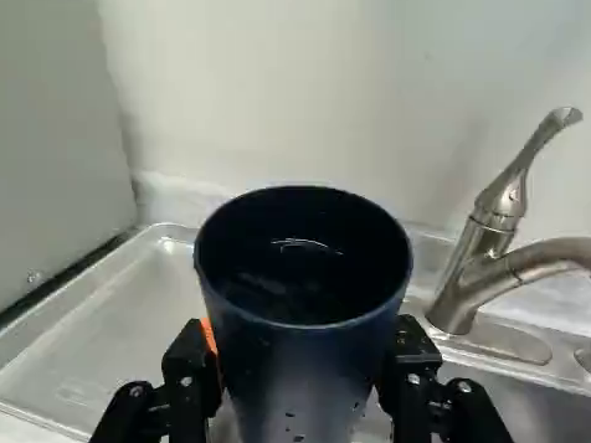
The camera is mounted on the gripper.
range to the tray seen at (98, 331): 13.0 in
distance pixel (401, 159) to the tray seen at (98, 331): 17.1 in
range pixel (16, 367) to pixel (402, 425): 14.6 in
